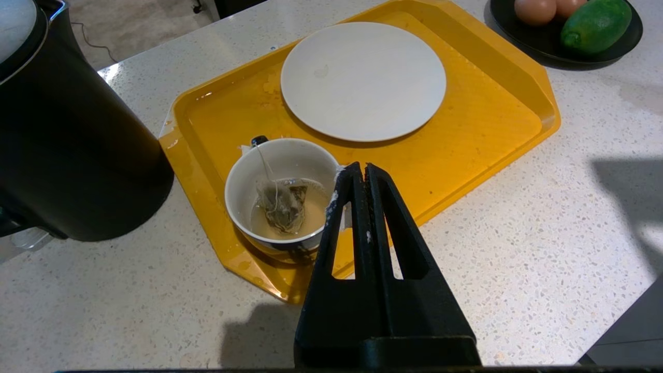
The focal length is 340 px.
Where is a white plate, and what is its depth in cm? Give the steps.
Location: (362, 81)
Edge pixels: (280, 82), (446, 82)
Apparent size = 446 - 280 = 166 px
Actual size ~ 20.4 cm
Distance = focal length * actual size / apparent size = 340 * 20.4 / 166 = 41.8 cm
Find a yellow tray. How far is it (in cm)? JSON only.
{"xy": [481, 103], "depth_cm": 42.3}
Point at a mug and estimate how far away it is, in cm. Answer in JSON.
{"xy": [282, 199], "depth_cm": 30.5}
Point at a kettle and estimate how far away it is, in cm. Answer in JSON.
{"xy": [68, 140], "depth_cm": 24.8}
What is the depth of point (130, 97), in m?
0.430
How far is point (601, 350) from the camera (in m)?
0.292
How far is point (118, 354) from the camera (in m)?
0.289
